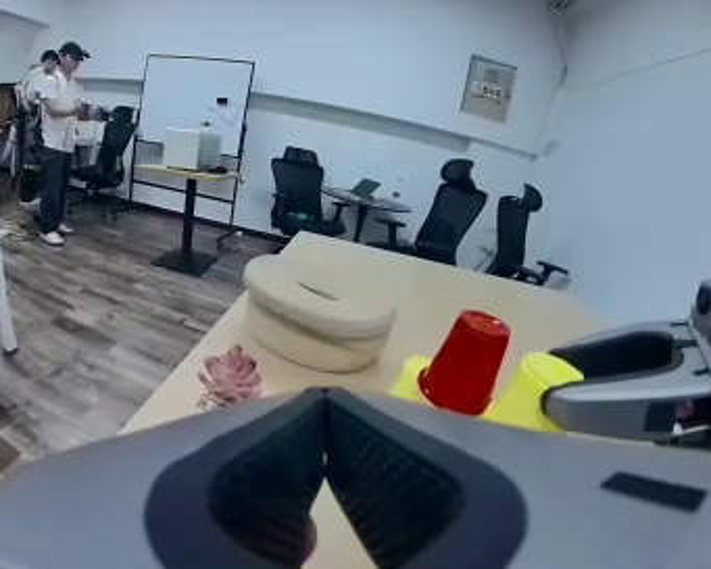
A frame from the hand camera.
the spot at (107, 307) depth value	143.2 centimeters
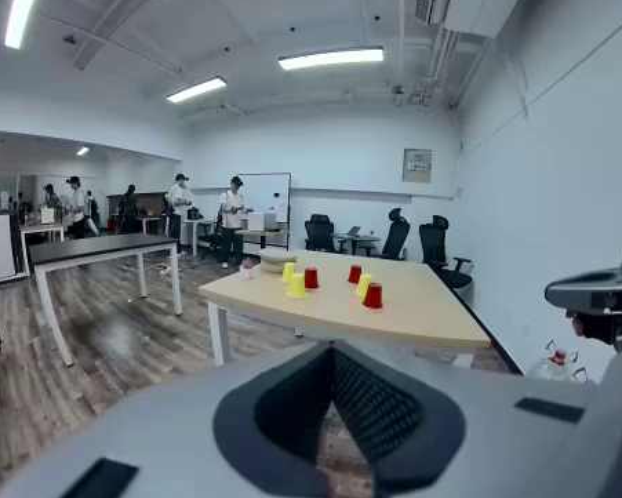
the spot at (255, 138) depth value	383.4 centimeters
